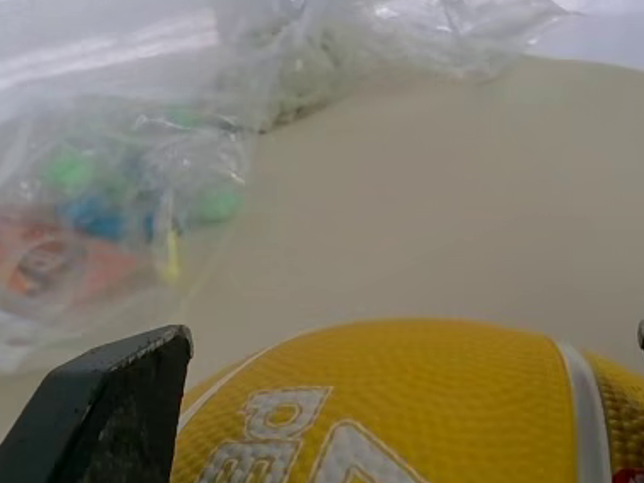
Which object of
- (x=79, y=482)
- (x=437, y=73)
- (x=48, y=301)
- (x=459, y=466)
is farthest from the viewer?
(x=437, y=73)

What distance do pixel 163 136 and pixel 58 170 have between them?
78 millimetres

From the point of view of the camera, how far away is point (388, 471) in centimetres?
8.4

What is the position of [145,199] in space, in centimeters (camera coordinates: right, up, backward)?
(-11.6, 2.7, -44.6)

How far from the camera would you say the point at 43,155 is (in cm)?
49.4

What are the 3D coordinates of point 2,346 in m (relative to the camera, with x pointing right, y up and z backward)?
(-0.166, -0.054, -0.350)

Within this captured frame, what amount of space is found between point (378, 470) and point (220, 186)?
1.290 feet

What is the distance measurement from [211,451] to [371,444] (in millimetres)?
25

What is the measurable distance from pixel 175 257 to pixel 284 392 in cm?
31.4

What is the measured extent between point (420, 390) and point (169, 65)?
2.200ft

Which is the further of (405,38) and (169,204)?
(405,38)

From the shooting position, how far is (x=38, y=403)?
6.9cm

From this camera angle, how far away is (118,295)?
1.252 feet

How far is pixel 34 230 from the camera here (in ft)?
1.401

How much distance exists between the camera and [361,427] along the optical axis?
92mm

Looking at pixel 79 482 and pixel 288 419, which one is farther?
pixel 288 419

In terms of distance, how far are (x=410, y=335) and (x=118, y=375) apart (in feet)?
0.192

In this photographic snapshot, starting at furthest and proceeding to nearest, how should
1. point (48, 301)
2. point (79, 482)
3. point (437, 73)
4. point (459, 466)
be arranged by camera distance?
point (437, 73) > point (48, 301) > point (459, 466) > point (79, 482)

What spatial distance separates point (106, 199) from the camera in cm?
44.7

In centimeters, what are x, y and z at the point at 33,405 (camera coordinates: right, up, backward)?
(-3.0, -1.7, -6.9)

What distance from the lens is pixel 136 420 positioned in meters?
0.079

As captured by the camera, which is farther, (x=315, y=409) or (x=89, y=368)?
(x=315, y=409)

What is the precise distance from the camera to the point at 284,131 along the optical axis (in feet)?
1.845
